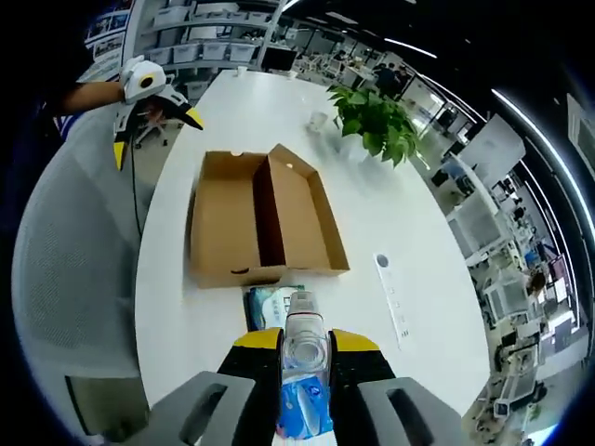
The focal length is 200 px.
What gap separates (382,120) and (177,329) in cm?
77.1

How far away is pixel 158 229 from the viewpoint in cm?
33.7

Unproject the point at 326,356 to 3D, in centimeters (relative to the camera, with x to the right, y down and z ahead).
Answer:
(1.2, 6.9, 10.0)

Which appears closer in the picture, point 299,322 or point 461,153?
point 299,322

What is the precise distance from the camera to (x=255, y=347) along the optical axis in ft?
0.260

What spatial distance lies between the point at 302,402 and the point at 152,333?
0.285 meters

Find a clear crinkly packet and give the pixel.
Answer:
[304,348]

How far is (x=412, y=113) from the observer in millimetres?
4615

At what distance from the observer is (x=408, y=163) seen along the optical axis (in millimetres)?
1009

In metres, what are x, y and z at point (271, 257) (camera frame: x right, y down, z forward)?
(-0.069, 0.037, 0.374)

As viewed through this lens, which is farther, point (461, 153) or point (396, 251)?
point (461, 153)

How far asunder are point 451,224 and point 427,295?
4.658ft

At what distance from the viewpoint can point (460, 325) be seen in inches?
20.36

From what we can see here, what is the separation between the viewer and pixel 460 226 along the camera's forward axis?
1.421 m

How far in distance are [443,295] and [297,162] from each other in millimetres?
653

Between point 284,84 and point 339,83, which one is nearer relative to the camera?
point 284,84

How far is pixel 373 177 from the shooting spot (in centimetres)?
73.0

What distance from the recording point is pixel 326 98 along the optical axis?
1.128 m
